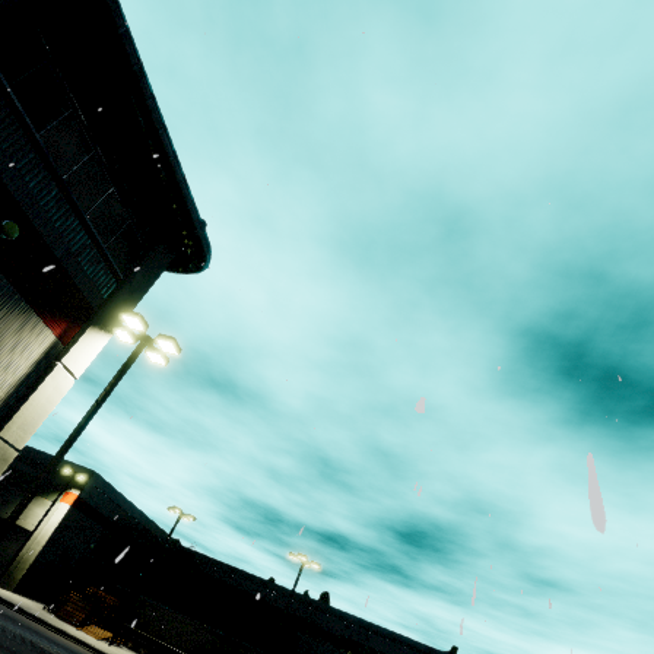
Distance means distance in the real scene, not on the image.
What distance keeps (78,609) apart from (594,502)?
42.0 m

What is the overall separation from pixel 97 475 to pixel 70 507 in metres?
3.42

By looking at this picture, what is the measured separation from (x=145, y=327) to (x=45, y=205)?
171 inches

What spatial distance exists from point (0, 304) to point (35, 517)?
36.5 meters

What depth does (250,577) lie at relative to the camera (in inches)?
2100

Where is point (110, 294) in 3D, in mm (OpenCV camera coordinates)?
(-6932, -978, 14764)

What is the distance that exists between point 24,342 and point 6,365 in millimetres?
749

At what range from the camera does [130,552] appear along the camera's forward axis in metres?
47.9

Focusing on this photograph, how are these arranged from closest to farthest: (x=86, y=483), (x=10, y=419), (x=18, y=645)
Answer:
(x=10, y=419), (x=18, y=645), (x=86, y=483)

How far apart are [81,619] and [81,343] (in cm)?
2922

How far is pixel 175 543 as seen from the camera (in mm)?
55471

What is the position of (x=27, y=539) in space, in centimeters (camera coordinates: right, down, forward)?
(-2422, 1719, 3524)

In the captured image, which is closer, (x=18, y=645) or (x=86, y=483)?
(x=18, y=645)

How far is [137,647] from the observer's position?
34539 millimetres

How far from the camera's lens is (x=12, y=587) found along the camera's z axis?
113ft

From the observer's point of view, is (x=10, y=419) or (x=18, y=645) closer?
(x=10, y=419)

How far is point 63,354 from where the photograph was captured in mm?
13203

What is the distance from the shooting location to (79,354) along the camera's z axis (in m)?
13.7

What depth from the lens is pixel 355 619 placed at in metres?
49.3

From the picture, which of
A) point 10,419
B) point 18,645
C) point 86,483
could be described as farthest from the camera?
point 86,483

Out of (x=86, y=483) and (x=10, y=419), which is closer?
(x=10, y=419)

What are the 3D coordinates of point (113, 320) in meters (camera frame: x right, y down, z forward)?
(-6.88, -0.15, 14.77)

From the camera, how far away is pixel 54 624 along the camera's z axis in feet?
90.8
